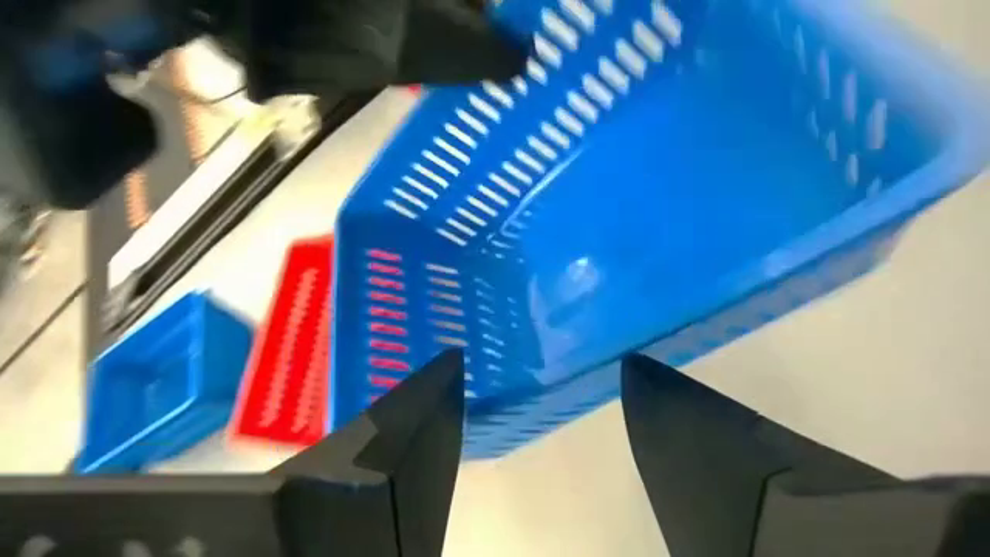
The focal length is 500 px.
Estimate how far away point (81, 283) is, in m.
2.858
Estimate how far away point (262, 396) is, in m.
0.348
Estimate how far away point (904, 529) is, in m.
0.041
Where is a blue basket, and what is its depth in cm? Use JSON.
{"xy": [166, 373], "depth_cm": 49.1}
